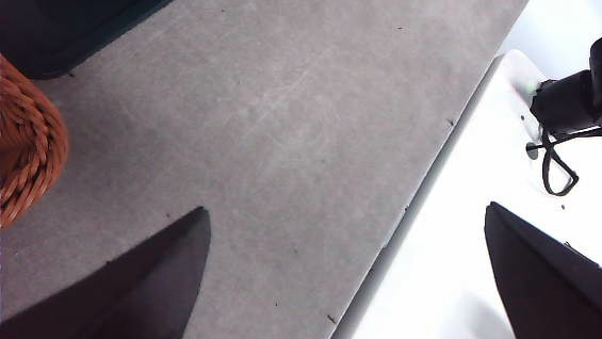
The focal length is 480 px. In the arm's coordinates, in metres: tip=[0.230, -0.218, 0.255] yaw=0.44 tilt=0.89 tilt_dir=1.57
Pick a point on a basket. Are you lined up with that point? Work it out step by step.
Basket: at (34, 141)
Going straight down, the gripper lands at: (183, 280)
Error right in the image ≈ -0.091 m
Error up in the image ≈ 0.060 m
Image right, in the arm's axes = (cos(yaw), sin(yaw)) = (cos(0.44), sin(0.44)) = (0.905, 0.426)
Image up, in the arm's axes = (-sin(yaw), cos(yaw)) = (-0.426, 0.905)
Move = error right * image right + error up * image up = -0.091 * (0.905, 0.426) + 0.060 * (-0.426, 0.905) = (-0.108, 0.016) m
Target = tip + move = (0.230, -0.218) + (-0.108, 0.016) = (0.122, -0.202) m
Distance to move = sqrt((-0.108)^2 + 0.016^2) = 0.109 m
Lined up (within 0.02 m)? 0.109 >= 0.02, so no
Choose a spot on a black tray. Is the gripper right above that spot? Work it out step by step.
Black tray: at (60, 15)
Going straight down, the gripper lands at: (183, 280)
Error right in the image ≈ -0.101 m
Error up in the image ≈ 0.159 m
Image right, in the arm's axes = (cos(yaw), sin(yaw)) = (cos(0.44), sin(0.44)) = (0.905, 0.426)
Image up, in the arm's axes = (-sin(yaw), cos(yaw)) = (-0.426, 0.905)
Move = error right * image right + error up * image up = -0.101 * (0.905, 0.426) + 0.159 * (-0.426, 0.905) = (-0.159, 0.101) m
Target = tip + move = (0.230, -0.218) + (-0.159, 0.101) = (0.071, -0.117) m
Distance to move = sqrt((-0.159)^2 + 0.101^2) = 0.188 m
Lined up (within 0.02 m)? 0.188 >= 0.02, so no
